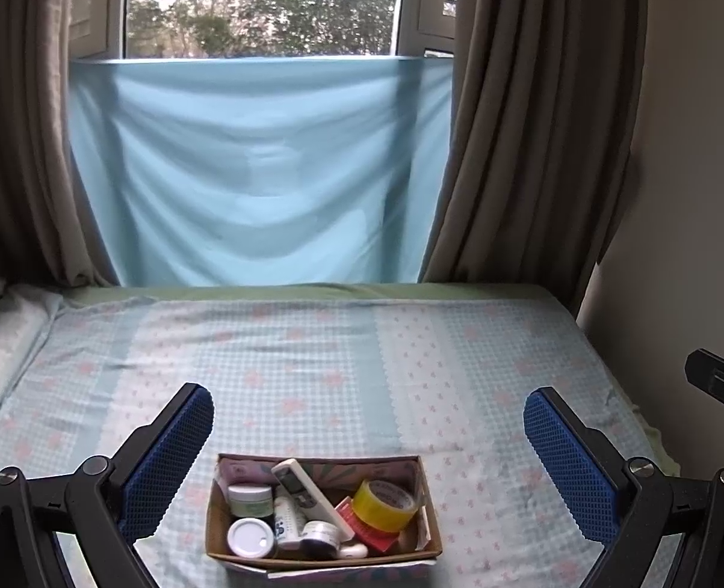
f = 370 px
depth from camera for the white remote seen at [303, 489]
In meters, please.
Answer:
That's 0.481m.
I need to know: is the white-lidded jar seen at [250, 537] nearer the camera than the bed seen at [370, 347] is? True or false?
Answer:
true
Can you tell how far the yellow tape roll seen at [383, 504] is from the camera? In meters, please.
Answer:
It's 0.470m away.
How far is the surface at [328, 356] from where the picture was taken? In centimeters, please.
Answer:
Somewhere near 85.6cm.
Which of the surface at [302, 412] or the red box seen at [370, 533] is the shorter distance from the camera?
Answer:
I'd say the red box seen at [370, 533].
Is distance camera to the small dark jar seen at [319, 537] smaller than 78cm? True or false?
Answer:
true
